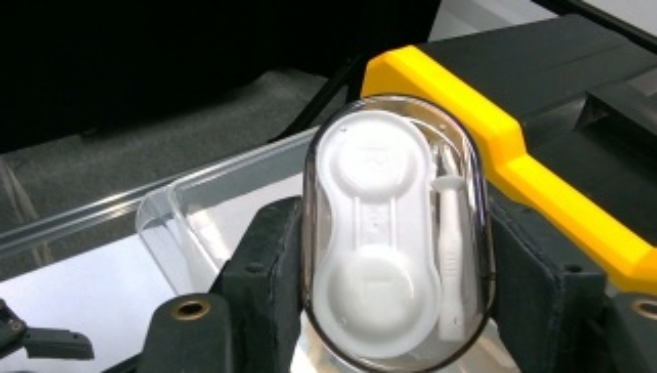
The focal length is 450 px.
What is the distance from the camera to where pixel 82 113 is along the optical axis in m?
1.31

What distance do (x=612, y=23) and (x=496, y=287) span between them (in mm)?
1053

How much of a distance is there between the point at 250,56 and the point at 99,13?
489 millimetres

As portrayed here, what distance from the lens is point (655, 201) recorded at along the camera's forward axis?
0.14 metres

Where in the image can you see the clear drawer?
(220, 214)

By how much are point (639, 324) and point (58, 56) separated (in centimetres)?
136.6

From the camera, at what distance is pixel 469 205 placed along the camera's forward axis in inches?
3.49

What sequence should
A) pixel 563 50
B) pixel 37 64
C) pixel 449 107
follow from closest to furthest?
pixel 449 107 < pixel 563 50 < pixel 37 64

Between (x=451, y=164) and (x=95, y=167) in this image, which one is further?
(x=95, y=167)

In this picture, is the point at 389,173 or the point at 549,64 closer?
the point at 389,173

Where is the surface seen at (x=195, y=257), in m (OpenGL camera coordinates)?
(-0.038, -0.020, -0.130)

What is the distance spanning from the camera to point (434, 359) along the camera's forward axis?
0.264ft

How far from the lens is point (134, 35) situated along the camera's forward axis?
1250 millimetres

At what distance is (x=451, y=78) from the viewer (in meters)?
0.17

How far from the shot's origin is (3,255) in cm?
117.0

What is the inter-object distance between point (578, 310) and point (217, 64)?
4.982 feet

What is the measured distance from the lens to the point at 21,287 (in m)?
0.42

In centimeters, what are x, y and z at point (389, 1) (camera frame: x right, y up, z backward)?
(17.0, 50.6, -122.8)
